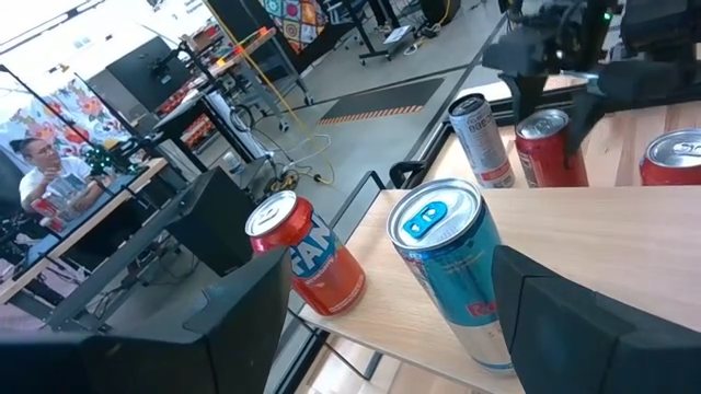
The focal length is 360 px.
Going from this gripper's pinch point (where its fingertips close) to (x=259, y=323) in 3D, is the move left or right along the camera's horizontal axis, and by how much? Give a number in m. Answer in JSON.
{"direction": "left", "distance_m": 0.031}

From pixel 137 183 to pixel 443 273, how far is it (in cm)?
276.5

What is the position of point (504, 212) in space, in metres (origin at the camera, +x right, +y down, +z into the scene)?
(0.142, 0.012, 0.333)

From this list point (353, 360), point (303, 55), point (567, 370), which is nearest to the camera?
point (567, 370)

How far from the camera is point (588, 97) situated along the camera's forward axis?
0.343m

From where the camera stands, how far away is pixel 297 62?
17.332 ft

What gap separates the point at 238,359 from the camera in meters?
0.068

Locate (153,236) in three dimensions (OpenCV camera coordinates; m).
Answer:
(-1.396, 0.257, 2.465)

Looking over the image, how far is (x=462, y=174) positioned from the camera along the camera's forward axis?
2.134 ft

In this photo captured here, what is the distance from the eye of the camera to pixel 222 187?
260.0cm

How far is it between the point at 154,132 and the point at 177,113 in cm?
25.7

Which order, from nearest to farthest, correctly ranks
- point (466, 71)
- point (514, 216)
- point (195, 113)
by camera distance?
point (514, 216) → point (466, 71) → point (195, 113)

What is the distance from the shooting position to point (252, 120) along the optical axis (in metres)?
3.676

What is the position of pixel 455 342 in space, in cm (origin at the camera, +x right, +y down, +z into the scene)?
(7.7, 10.7, 26.7)

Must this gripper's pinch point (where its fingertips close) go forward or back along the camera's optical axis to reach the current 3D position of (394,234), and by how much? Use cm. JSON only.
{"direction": "forward", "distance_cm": 7.7}

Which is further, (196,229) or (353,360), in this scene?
(196,229)

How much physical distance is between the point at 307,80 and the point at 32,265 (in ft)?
13.281

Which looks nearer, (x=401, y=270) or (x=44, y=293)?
(x=401, y=270)

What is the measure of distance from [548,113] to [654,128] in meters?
0.221

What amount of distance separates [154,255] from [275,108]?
7.229 ft

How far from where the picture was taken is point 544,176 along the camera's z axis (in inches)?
16.66

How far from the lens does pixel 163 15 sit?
412.9 cm

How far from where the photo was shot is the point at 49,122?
11.114 feet

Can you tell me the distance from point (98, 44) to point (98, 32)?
5.01 inches

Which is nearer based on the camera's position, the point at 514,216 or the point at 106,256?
the point at 514,216

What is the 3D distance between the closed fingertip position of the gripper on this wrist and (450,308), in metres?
0.104

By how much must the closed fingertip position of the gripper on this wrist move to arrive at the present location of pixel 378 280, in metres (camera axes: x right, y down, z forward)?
(0.014, 0.060, 0.241)
